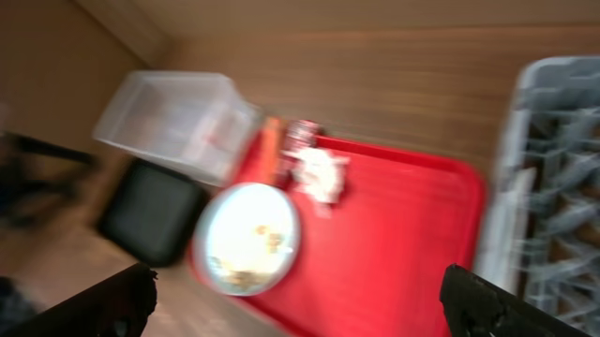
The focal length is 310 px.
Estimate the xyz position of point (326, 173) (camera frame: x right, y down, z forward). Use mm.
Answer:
(46, 10, 471)

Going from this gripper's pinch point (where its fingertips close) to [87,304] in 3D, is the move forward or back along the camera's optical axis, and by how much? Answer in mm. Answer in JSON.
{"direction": "back", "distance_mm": 28}

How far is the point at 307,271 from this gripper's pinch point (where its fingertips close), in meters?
0.380

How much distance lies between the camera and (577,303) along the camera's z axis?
12.07 inches

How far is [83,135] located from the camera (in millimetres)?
870

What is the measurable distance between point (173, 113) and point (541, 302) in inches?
30.70

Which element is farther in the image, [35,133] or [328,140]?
[35,133]

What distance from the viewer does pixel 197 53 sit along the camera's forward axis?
84.5 centimetres

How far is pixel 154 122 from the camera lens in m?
0.781

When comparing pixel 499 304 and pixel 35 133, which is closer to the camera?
pixel 499 304

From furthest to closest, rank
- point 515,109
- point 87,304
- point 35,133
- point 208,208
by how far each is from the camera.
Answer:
point 35,133
point 208,208
point 515,109
point 87,304

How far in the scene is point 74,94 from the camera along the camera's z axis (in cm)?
82.4

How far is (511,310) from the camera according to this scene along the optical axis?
65 millimetres

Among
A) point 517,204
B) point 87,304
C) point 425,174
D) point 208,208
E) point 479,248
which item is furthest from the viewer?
point 208,208

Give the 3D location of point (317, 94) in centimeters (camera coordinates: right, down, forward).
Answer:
(3.9, -14.3, 59.3)

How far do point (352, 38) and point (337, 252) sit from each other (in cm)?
42.2

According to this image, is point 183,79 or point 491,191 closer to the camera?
point 491,191

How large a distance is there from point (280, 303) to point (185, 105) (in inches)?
21.33

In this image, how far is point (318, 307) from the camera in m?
0.426

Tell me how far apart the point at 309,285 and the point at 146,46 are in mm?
871

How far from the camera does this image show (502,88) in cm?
44.4

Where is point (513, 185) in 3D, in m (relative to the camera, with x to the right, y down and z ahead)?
(0.214, 0.018, 0.299)

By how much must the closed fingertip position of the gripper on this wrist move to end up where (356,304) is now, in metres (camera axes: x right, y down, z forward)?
(0.080, 0.150, 0.312)

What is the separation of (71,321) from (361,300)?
398 mm

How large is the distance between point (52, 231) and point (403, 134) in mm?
895

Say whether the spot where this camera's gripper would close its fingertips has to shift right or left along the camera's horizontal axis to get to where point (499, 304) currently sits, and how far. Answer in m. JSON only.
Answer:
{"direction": "right", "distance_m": 0.047}

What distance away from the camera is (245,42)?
765 millimetres
